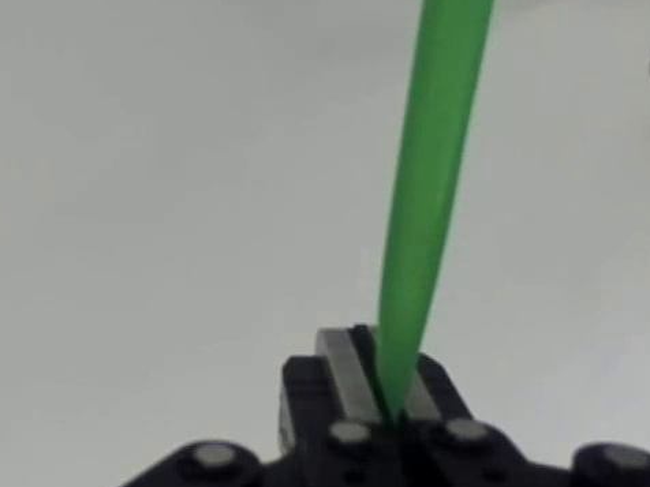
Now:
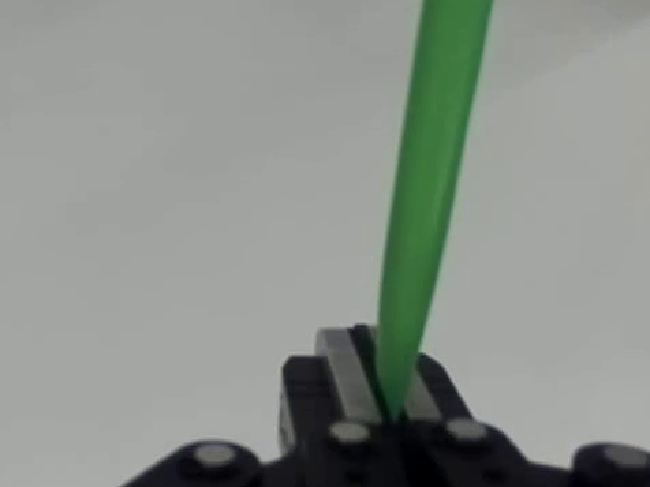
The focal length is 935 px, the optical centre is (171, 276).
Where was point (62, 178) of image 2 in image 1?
[45, 176]
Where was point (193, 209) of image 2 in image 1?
[166, 195]
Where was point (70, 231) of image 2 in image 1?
[56, 223]
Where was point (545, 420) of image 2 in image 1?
[493, 359]
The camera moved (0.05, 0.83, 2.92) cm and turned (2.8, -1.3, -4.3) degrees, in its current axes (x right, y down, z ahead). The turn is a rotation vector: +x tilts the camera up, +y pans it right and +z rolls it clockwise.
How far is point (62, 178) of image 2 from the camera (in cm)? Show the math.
Same point in image 1: (45, 176)
Lens distortion: small
Corrected for the turn = (45, 176) rotated by (-2.8, 1.3, 4.3) degrees = (73, 214)
Parallax in y = 214 − 178 = 36 px
Pixels from centre = 214 − 276 = -62 px
Depth = (focal length × move down − pixels from centre × move ahead) / parallax = (935 × 0.83 − (-62) × 2.92) / 36 = (776.05 − (-181.04)) / 36 = 957.09 / 36 = 26.6 cm
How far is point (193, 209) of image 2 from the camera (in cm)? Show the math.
Same point in image 1: (166, 195)
Lens distortion: small
Corrected for the turn = (166, 195) rotated by (-2.8, 1.3, 4.3) degrees = (192, 241)
Parallax in y = 241 − 209 = 32 px
Pixels from centre = 241 − 276 = -35 px
Depth = (focal length × move down − pixels from centre × move ahead) / parallax = (935 × 0.83 − (-35) × 2.92) / 32 = (776.05 − (-102.2)) / 32 = 878.25 / 32 = 27.4 cm
